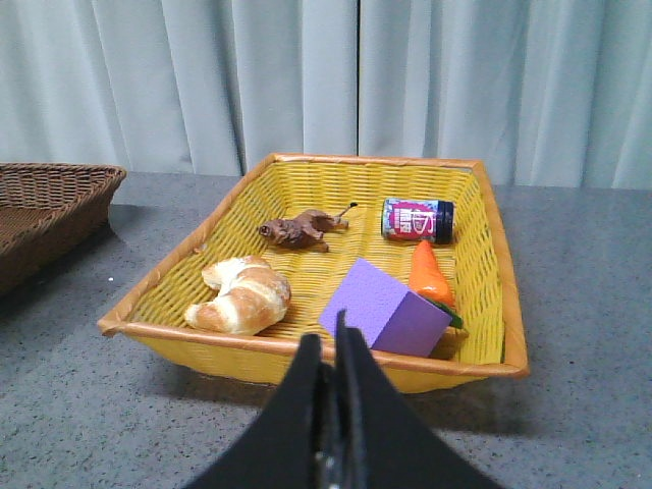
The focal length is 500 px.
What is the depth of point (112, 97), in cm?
81.4
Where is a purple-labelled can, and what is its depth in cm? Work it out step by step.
Location: (409, 219)
Edge pixels: (382, 217), (452, 223)
Span in pixels = sqrt((452 - 382)^2 + (223 - 217)^2) = 70 px
Actual span: about 7.6 cm
Distance from the camera = focal length * actual span / span in pixels = 500 * 7.6 / 70 = 54.3 cm
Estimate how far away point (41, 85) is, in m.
0.844
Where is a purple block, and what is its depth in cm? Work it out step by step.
Location: (397, 321)
Edge pixels: (336, 289), (431, 349)
Span in pixels = sqrt((431 - 336)^2 + (349 - 289)^2) = 112 px
Actual span: about 8.1 cm
Distance from the camera = focal length * actual span / span in pixels = 500 * 8.1 / 112 = 36.2 cm
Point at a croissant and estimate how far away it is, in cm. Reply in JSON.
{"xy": [252, 301], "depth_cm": 40.7}
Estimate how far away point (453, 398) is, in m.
0.375
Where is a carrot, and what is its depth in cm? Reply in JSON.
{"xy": [426, 280], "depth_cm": 43.7}
